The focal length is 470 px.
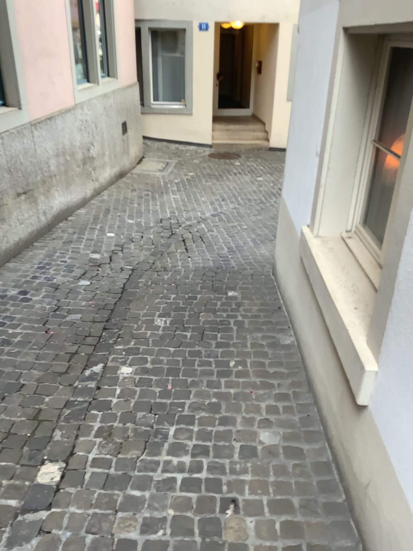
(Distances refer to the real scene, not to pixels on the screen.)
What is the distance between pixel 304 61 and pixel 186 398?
6.74 feet

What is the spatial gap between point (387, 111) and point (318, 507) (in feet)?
6.09

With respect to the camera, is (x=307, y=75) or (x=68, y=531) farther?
(x=307, y=75)

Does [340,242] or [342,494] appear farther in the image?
[340,242]

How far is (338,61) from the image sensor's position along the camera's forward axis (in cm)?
228

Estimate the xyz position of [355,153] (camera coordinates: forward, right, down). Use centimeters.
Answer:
(240, 76, -62)

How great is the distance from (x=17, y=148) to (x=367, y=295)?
3.63 meters

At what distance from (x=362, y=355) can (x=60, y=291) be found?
8.93 feet

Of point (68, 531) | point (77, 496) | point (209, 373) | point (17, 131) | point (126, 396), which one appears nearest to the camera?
point (68, 531)

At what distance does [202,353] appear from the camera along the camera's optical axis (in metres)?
2.94

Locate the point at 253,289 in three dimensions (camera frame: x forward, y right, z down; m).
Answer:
(3.84, 0.38, 0.11)

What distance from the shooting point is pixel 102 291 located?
380cm

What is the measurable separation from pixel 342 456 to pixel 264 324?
4.72 feet

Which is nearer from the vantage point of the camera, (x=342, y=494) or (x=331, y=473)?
(x=342, y=494)

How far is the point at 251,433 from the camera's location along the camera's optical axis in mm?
2252

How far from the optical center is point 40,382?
263 cm

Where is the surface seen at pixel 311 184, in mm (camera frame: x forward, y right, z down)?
(2720, 605, -524)

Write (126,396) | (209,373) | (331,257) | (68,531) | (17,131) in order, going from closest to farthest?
(68,531), (331,257), (126,396), (209,373), (17,131)

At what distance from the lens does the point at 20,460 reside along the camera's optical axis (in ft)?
6.80

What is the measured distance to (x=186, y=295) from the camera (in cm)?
374

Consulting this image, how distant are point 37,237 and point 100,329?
6.53 ft

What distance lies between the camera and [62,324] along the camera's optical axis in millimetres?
3260

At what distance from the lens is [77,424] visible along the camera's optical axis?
2.31 metres
